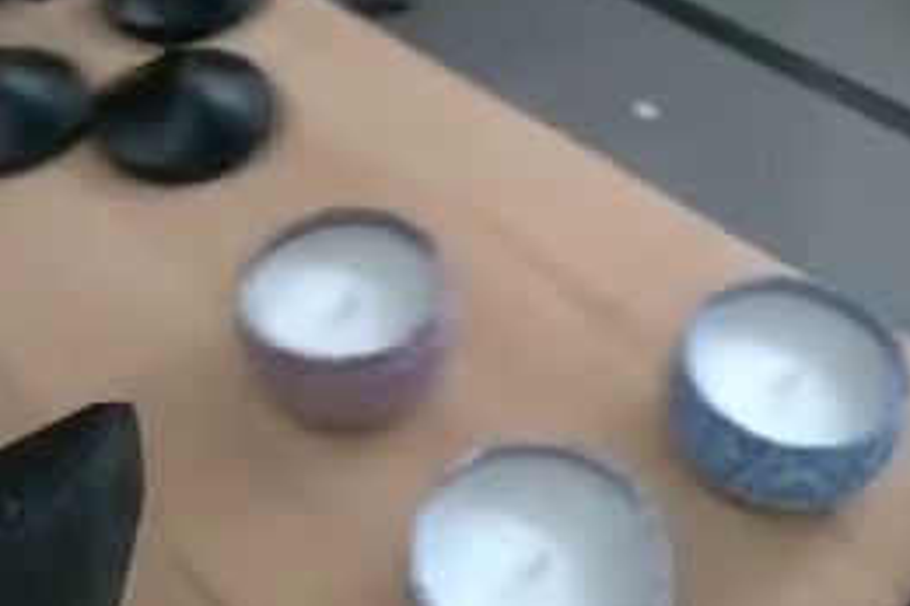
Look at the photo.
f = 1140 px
How wide should I open the fingers to get around the candle tin at <782, 471>?
59 millimetres

The white candle at <789, 366> — how wide is it in reality?
54 millimetres

camera to the white candle at <789, 366> distance pls
298 millimetres

Report the depth value at the candle tin at <782, 471>.
278 millimetres

